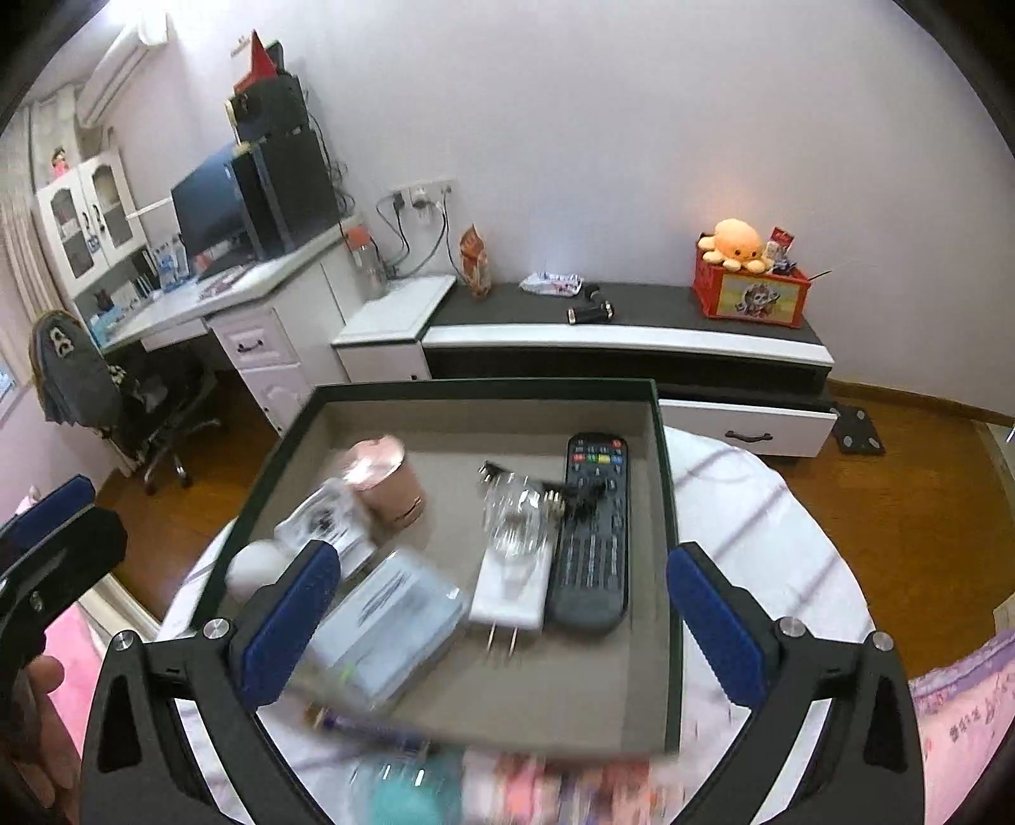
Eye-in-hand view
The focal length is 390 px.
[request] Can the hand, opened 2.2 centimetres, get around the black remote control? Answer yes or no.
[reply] No
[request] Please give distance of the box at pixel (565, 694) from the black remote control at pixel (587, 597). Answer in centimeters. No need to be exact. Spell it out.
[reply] Six centimetres
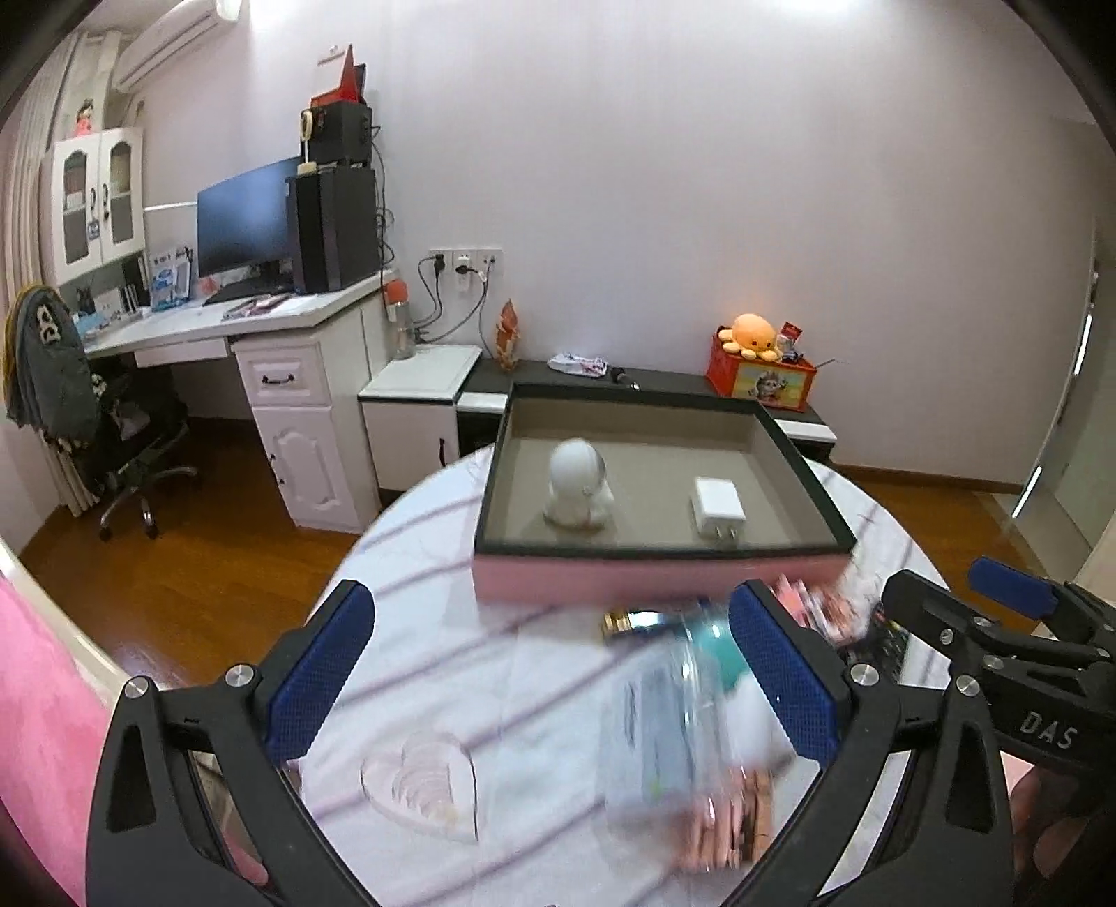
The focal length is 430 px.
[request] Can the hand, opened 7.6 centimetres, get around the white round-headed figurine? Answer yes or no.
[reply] Yes
